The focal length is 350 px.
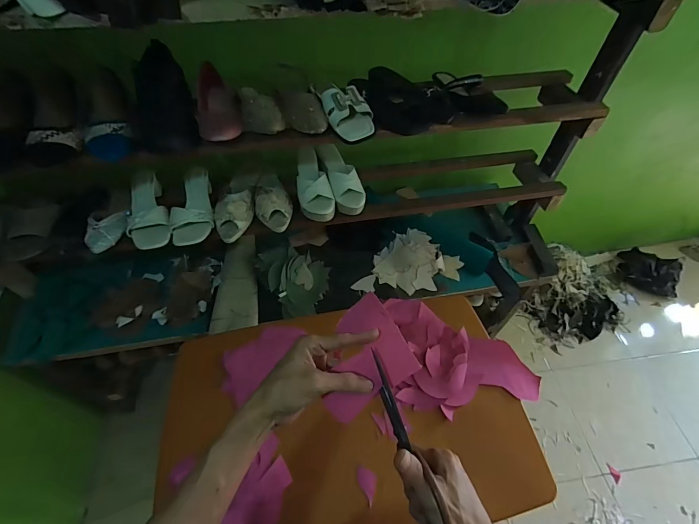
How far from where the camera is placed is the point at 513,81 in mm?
947

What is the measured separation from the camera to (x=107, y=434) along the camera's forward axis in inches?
51.54

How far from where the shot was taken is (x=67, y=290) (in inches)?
38.38

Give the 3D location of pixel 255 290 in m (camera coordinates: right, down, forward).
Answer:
(-0.261, 0.081, 0.973)

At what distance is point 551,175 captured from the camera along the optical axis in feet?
3.405

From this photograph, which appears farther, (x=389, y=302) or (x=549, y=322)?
(x=549, y=322)

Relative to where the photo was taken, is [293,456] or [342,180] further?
[342,180]

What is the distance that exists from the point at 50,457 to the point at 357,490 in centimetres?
95.7

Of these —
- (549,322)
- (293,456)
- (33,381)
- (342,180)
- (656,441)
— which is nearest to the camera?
(293,456)

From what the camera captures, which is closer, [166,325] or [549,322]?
[166,325]

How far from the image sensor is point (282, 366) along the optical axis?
38.7 cm

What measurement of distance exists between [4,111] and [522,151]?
122.9 cm

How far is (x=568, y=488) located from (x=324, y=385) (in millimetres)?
1372

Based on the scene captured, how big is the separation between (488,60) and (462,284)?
636 mm

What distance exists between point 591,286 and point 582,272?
0.078m

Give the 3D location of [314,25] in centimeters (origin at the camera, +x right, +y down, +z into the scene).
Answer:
(-8.9, -59.4, 87.4)

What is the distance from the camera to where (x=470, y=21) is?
87.8 centimetres

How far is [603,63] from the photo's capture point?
0.820 meters

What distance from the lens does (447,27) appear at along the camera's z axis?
89.5 centimetres

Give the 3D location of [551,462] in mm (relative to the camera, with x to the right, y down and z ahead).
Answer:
(753, 746, 1299)

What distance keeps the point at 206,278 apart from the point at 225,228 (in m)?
0.245

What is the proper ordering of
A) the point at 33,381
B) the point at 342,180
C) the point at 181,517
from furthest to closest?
1. the point at 33,381
2. the point at 342,180
3. the point at 181,517

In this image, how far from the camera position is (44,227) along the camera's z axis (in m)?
0.796
